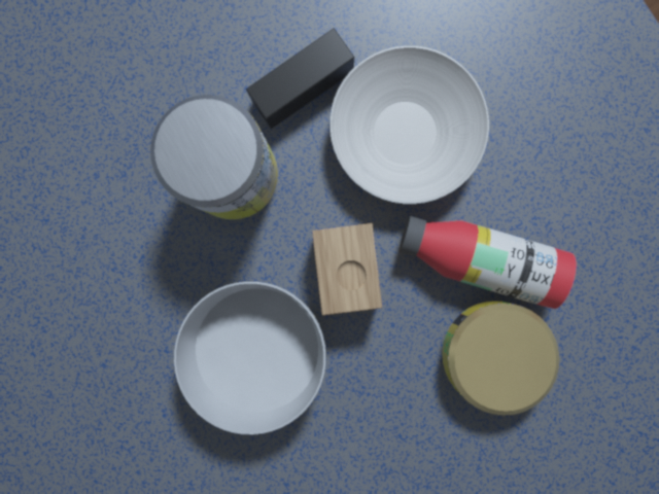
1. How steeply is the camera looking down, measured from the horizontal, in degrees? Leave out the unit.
88
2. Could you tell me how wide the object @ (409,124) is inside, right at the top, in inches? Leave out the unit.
4.8
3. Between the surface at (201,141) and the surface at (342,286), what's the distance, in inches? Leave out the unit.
5.8
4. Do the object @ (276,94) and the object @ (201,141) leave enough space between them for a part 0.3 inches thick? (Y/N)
Y
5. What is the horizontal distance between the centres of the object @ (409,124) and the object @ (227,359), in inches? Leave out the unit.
8.5
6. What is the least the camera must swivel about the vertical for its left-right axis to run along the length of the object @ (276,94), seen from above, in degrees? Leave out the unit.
35
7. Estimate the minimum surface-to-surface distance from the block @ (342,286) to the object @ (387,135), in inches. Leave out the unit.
0.9
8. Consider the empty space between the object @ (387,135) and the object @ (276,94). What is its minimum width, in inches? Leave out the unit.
0.2
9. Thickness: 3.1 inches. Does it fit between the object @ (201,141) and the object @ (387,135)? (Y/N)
N
